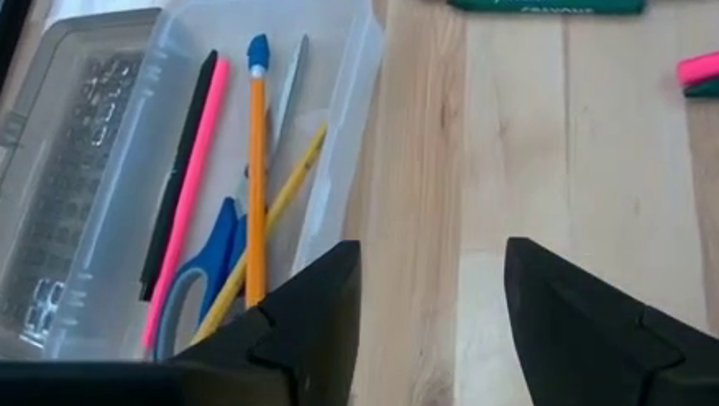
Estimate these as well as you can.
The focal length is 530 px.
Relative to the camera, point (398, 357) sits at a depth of 22 cm.
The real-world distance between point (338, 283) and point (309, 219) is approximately 13 cm.
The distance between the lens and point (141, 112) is 29 cm.
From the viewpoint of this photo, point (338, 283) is 8 cm away.
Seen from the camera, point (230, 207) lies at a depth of 27 cm.
